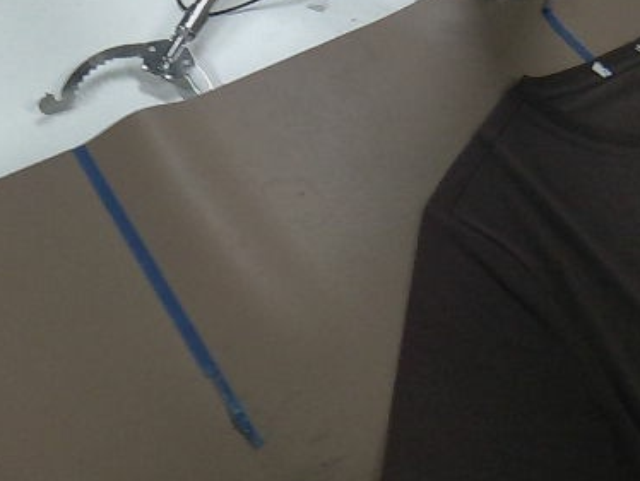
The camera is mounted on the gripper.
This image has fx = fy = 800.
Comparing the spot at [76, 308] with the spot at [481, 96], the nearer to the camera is the spot at [76, 308].
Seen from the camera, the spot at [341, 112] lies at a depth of 61 cm.
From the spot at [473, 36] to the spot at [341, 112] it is 14 cm.
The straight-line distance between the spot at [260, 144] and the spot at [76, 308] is 18 cm.
